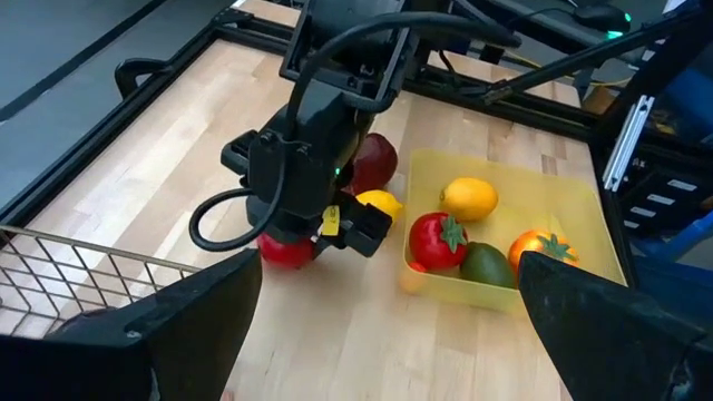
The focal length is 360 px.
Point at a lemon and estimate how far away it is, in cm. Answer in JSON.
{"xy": [469, 195], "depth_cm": 45.8}
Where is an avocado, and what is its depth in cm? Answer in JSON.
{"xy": [486, 269], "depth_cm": 40.6}
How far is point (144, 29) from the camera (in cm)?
202.1
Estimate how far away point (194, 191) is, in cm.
46.7
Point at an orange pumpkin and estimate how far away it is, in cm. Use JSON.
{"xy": [540, 241], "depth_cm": 42.2}
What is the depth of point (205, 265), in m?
0.410
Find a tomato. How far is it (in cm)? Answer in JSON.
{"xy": [437, 235], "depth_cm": 40.1}
